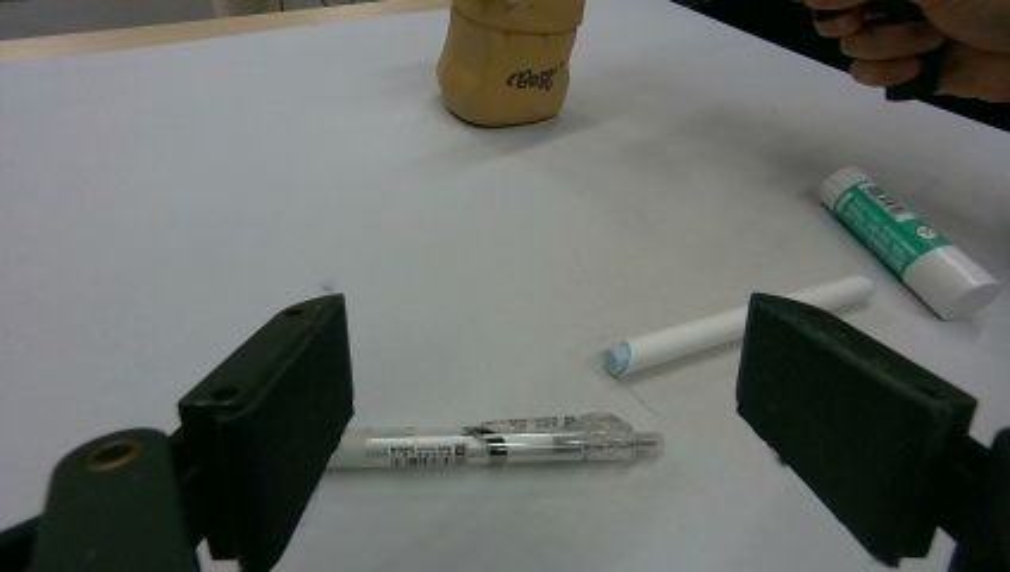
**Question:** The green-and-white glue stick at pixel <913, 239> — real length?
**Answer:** 0.098m

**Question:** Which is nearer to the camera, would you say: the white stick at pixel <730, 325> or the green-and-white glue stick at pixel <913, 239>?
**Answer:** The white stick

